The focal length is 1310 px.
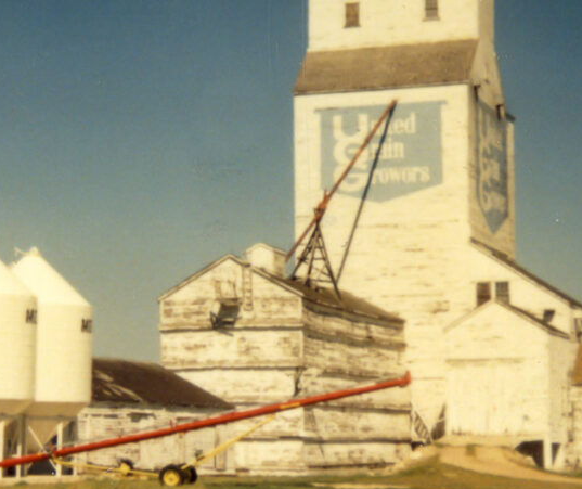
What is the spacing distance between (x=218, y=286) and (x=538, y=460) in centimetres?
1526

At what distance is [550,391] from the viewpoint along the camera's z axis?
5222 cm

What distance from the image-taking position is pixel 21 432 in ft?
108

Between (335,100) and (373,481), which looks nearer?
(373,481)

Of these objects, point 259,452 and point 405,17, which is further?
point 405,17

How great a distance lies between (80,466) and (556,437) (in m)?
25.2

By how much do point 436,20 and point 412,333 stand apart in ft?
47.7

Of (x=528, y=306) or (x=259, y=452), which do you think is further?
(x=528, y=306)

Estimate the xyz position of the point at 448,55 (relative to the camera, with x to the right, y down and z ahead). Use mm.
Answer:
(6984, -8374, 58582)

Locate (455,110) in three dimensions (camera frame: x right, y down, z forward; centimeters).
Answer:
(713, -581, 5696)

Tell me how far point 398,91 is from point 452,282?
28.6 feet

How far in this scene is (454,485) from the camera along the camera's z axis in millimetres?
38276

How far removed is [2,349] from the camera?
30.6 metres

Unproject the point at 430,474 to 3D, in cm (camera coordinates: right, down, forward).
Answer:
(485, 796, 4512)

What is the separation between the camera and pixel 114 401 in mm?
40055

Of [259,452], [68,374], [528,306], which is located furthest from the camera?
[528,306]

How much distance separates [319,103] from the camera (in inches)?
2326

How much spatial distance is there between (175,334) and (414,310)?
1179 centimetres

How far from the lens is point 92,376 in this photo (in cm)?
4085

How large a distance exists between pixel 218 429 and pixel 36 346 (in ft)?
53.1

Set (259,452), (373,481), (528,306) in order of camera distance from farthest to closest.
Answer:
(528,306) > (259,452) > (373,481)

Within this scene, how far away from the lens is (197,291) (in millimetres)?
50858

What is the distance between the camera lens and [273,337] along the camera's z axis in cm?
4884
